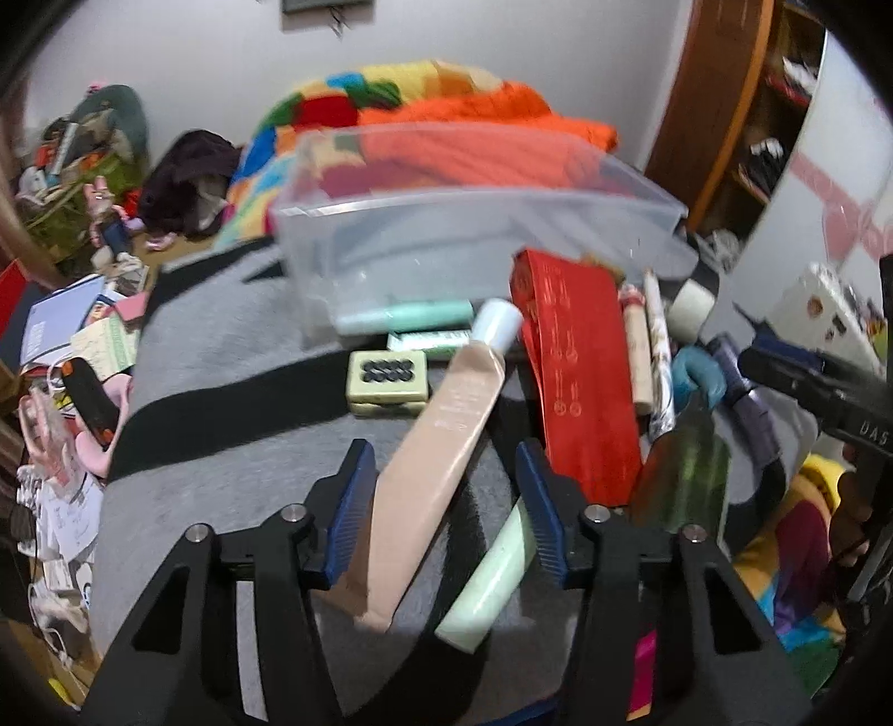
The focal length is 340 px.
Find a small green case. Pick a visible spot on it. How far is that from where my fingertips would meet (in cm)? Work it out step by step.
Where the fingertips would meet: pixel (446, 450), depth ~ 13.1 cm
Small green case: pixel (387, 377), depth ~ 14.6 cm
Ahead = object depth - fingertip depth = 14.6 - 13.1 = 1.5 cm
Right of the fingertips ~ -2.5 cm
Down from the fingertips ~ -2.8 cm
Straight-line distance = sqrt(ahead**2 + right**2 + down**2) = sqrt(1.5**2 + (-2.5)**2 + (-2.8)**2) = 4.0 cm
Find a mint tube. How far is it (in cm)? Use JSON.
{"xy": [491, 575], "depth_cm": 9.6}
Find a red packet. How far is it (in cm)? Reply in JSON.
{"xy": [575, 357], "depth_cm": 14.4}
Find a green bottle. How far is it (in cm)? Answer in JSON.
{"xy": [686, 475], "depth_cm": 9.6}
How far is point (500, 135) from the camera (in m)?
0.260
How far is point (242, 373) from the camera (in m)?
0.155
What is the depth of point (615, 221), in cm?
18.0
